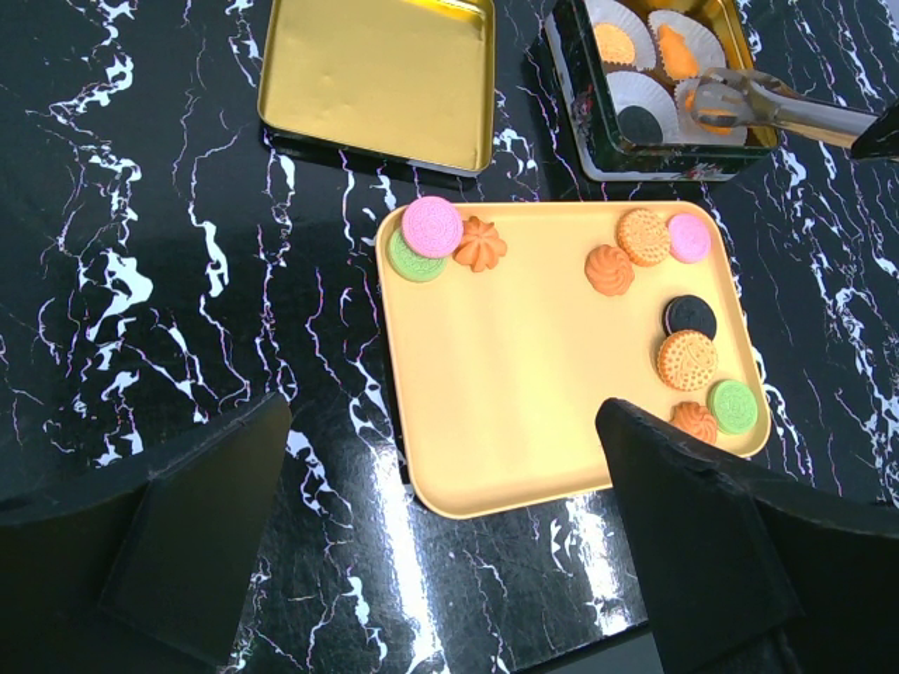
Operator: Which of the gripper's sides, right or left, faces the orange swirl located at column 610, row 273 from the wrist camera's view?
1. left 2. right
Robot: 2.
Operator: If the orange swirl were knocked straight sideways toward the farther of the photo's left and right edges, which edge would it head for, left or right?
1. right 2. left
Robot: 2.
